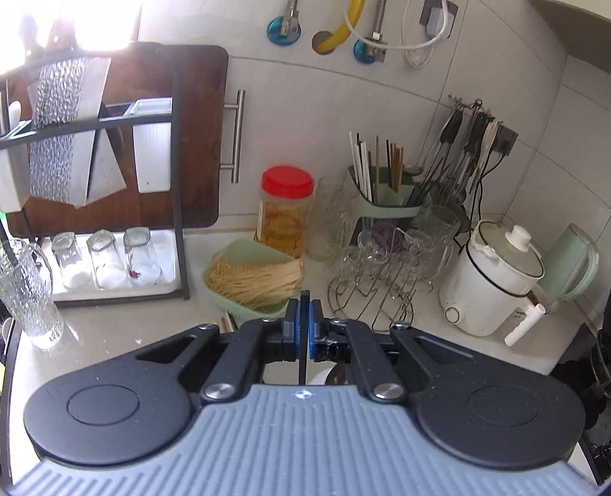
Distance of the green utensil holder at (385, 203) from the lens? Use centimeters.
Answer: Approx. 57.1 cm.
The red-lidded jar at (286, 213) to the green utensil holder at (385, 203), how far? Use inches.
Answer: Approx. 8.5 in.
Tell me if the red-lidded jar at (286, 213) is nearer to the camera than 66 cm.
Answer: Yes.
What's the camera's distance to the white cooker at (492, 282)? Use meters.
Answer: Approx. 0.418 m.
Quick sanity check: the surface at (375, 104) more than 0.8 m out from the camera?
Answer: No.
